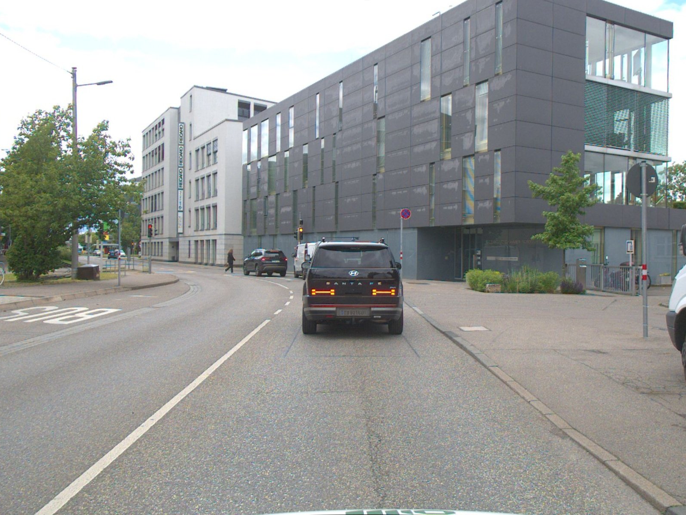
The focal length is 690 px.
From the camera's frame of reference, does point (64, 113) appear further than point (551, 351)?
Yes

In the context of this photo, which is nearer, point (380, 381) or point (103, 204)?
point (380, 381)

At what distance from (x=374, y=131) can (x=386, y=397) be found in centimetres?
3622

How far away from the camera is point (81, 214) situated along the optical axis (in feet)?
86.6

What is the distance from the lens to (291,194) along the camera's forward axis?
55218 mm

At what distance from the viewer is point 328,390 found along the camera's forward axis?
771cm

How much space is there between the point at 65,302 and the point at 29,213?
727cm

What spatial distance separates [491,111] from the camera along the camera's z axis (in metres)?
31.8

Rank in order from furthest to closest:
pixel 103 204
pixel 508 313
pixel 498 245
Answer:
pixel 498 245, pixel 103 204, pixel 508 313

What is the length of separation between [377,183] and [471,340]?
1214 inches

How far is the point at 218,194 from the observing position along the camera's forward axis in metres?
74.8

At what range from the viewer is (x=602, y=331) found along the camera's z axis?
42.3 feet

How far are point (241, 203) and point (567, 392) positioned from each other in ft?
221

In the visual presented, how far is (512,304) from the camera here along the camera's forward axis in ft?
64.5

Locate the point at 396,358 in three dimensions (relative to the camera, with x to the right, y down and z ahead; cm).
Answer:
(77, 138, 991)

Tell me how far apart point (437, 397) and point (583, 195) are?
2201cm

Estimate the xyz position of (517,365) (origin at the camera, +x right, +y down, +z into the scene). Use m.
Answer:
(2.32, 1.36, 9.11)

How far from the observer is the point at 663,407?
662 cm

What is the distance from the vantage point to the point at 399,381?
8.25 m

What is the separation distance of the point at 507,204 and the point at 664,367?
884 inches

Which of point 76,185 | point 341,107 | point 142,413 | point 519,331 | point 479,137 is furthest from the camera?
point 341,107

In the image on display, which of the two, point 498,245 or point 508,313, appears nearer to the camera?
point 508,313

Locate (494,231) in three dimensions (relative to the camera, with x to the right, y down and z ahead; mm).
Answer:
(8009, -1307, 36366)
